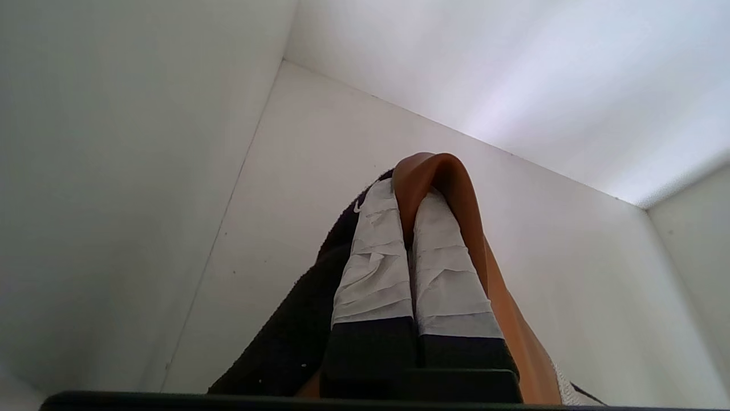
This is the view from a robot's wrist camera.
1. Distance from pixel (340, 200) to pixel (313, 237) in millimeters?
68 mm
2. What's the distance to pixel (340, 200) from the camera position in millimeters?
452 mm
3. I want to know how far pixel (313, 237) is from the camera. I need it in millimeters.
406 mm
